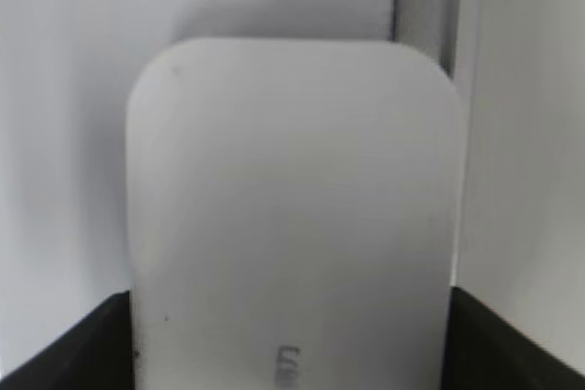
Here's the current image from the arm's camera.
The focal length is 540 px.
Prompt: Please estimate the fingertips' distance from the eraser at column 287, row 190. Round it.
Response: 4 cm.

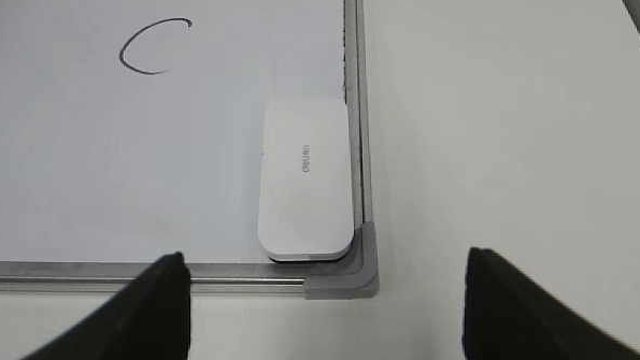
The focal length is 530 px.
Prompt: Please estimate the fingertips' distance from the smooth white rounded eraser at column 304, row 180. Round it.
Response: 23 cm.

